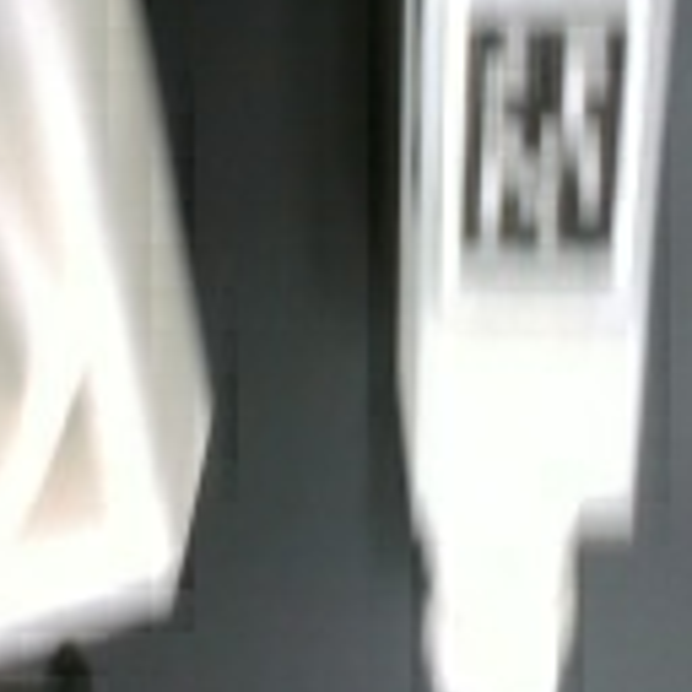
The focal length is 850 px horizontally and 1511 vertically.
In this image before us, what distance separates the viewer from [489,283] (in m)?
0.114

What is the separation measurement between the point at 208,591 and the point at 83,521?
0.040m

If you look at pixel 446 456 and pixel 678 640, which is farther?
pixel 678 640

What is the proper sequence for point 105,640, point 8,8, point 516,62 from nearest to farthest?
1. point 516,62
2. point 8,8
3. point 105,640

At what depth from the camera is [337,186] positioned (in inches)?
5.46

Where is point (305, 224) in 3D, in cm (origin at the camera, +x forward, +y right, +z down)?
(14.0, -0.7, -1.1)

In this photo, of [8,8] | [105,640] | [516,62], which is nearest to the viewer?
[516,62]

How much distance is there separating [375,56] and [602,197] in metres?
0.040

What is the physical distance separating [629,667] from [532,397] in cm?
5.8

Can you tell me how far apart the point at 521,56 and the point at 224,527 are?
0.242ft

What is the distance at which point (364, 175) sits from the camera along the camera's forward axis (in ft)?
0.454

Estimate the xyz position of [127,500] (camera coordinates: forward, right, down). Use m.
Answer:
(0.116, -0.029, 0.012)

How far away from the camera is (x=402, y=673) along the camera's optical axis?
0.159 metres

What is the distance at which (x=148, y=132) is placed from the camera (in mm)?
133

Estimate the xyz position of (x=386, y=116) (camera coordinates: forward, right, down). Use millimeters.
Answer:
(137, 7, -21)

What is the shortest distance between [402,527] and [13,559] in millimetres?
65

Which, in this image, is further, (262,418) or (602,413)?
(262,418)

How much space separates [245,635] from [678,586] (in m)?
0.079

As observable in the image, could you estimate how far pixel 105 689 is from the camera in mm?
158

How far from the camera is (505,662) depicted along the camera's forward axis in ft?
0.433

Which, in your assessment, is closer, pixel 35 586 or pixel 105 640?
pixel 35 586

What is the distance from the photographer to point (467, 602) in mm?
130

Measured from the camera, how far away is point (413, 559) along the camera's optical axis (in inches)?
6.06
